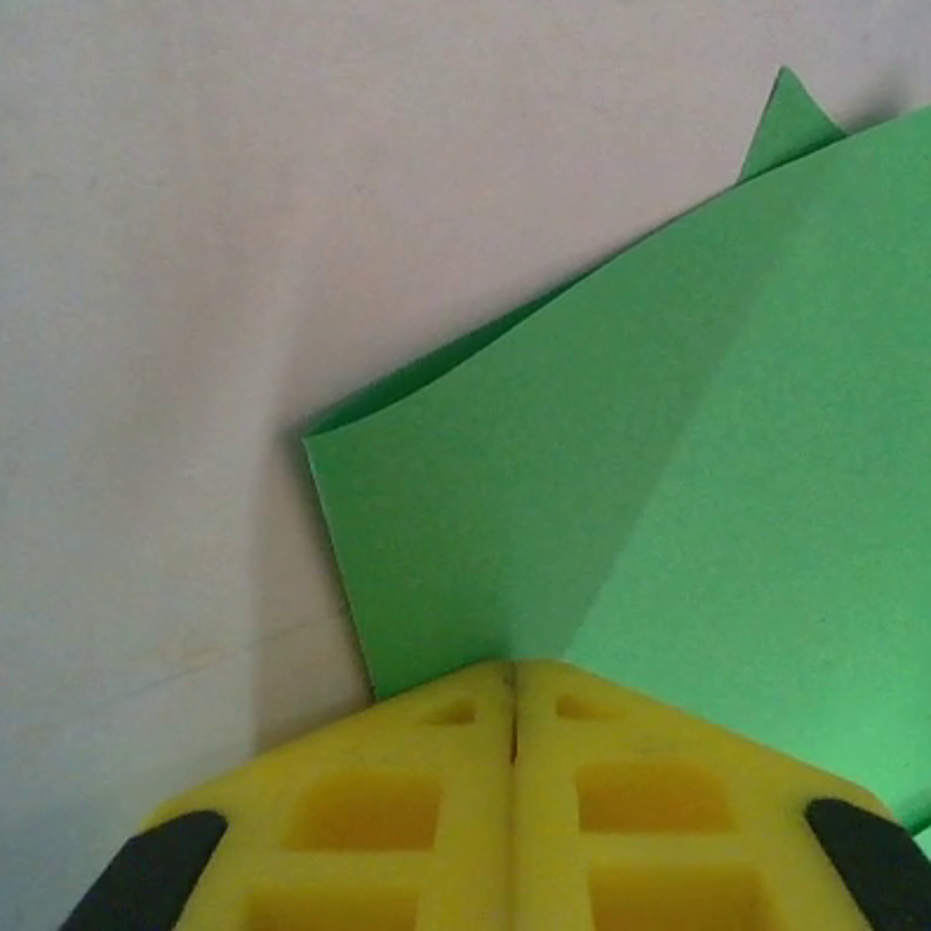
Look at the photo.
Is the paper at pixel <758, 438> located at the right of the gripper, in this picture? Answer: yes
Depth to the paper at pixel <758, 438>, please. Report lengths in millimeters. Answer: It's about 109 millimetres away.
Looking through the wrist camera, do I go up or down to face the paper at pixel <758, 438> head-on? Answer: Shift up, then it points at the paper at pixel <758, 438>.
